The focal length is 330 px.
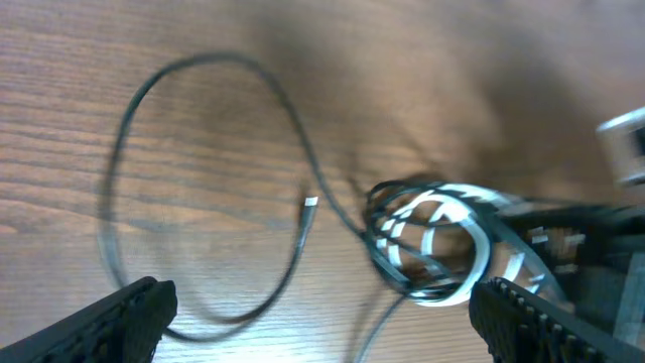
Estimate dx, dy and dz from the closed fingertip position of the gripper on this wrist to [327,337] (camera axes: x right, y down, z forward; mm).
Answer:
(2, 90, 164)

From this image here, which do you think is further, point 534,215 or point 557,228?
point 534,215

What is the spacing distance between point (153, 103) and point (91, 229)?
0.330 feet

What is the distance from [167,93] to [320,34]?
0.14 m

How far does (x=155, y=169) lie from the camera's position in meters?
0.24

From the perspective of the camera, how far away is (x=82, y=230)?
0.22 m

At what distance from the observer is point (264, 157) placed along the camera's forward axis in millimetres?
264

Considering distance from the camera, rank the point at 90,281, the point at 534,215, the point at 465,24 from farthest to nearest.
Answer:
the point at 465,24, the point at 534,215, the point at 90,281

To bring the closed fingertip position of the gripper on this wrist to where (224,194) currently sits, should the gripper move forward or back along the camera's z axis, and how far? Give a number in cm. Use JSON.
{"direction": "forward", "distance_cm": 15.7}

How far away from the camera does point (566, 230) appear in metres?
0.21

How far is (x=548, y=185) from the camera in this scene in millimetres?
341

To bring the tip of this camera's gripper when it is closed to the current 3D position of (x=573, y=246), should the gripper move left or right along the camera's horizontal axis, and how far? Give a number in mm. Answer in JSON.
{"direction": "right", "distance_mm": 158}

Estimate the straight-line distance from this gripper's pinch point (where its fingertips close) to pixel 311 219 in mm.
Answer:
174

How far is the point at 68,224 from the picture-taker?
222 mm

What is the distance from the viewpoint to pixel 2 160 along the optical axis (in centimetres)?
21.7

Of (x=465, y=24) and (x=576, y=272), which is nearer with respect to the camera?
(x=576, y=272)

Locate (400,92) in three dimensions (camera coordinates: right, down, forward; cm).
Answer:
(7.1, -8.4, 30.7)

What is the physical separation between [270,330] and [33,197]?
18.9 centimetres

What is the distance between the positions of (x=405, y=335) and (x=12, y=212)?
30.4 cm

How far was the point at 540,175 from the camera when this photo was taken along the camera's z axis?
34.0cm

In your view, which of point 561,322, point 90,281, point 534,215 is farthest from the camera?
point 534,215

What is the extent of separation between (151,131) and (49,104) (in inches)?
2.69

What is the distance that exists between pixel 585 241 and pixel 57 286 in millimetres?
339

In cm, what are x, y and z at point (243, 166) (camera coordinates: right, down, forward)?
(-6.5, -1.2, 25.9)

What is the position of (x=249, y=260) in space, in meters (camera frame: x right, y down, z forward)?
(-0.058, 0.060, 0.251)

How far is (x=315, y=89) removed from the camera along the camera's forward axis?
0.932 ft

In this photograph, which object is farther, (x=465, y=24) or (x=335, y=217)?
(x=465, y=24)
